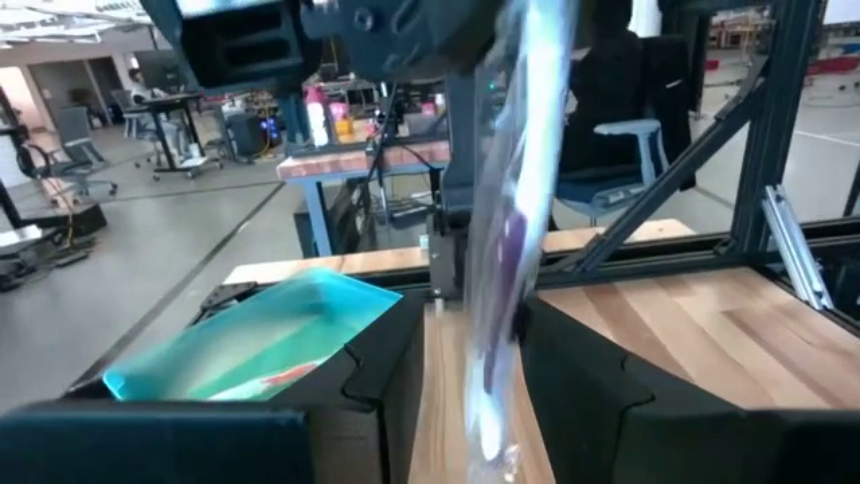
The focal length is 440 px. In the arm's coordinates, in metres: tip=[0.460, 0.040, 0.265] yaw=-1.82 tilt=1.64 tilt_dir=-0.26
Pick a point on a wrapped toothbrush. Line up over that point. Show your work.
Wrapped toothbrush: pixel (518, 256)
Where the gripper would land: (472, 321)
Offset right in the picture ~ 0.010 m
Offset up in the picture ~ -0.019 m (as if seen from straight overhead; perspective puts the point's pixel above the landing spot)
Picture right, in the arm's axes = (cos(yaw), sin(yaw)) = (cos(-1.82), sin(-1.82)) = (-0.247, -0.969)
Picture up, in the arm's axes = (-sin(yaw), cos(yaw)) = (0.969, -0.247)
Move = offset right * picture right + offset up * picture up = 0.010 * (-0.247, -0.969) + (-0.019) * (0.969, -0.247) = (-0.021, -0.005) m
Target = tip + move = (0.460, 0.040) + (-0.021, -0.005) = (0.439, 0.035) m
Distance to move = sqrt((-0.021)**2 + (-0.005)**2) = 0.022 m
Lined up before the move (within 0.02 m)? 0.022 >= 0.02, so no
